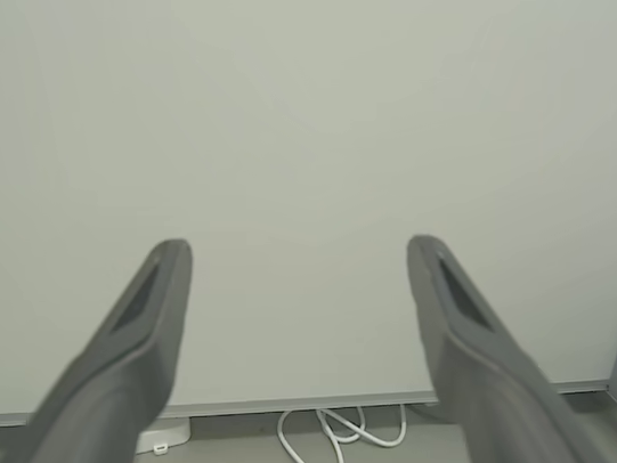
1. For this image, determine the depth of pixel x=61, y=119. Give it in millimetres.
Around 627 mm
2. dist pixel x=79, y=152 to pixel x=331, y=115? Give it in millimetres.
Around 296 mm
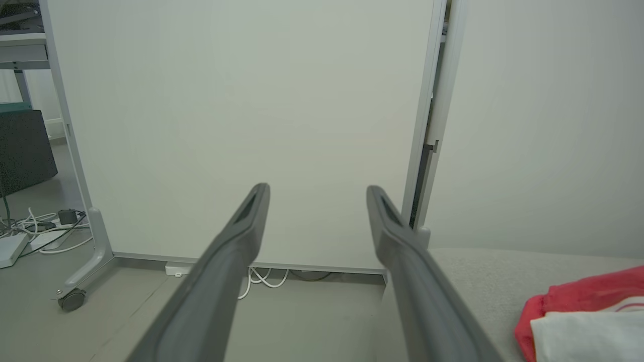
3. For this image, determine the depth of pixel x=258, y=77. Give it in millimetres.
Around 611 mm
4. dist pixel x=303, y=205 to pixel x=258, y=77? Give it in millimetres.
Around 365 mm
